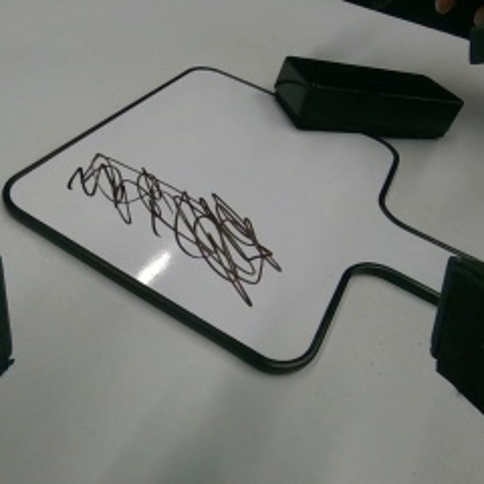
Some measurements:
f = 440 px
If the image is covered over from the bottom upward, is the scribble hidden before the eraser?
Yes
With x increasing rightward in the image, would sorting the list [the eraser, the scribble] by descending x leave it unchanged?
Yes
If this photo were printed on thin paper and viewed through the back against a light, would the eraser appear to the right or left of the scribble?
Left
